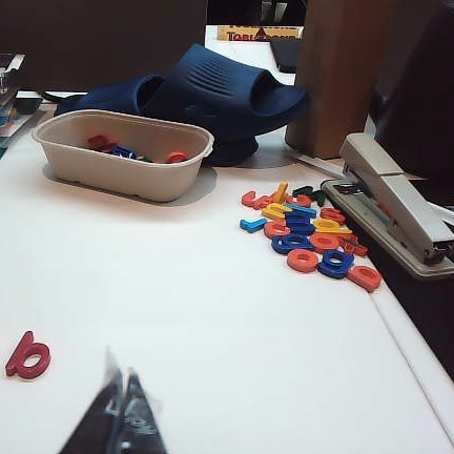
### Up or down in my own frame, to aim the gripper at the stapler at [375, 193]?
Down

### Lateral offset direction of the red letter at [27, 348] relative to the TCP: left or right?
Left

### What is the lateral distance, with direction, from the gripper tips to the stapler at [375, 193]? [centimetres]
19 centimetres right

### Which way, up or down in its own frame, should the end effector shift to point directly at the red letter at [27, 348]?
Down

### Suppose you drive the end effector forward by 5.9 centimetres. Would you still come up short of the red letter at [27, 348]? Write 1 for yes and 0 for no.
1

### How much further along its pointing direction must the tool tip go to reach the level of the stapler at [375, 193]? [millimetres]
Approximately 305 millimetres

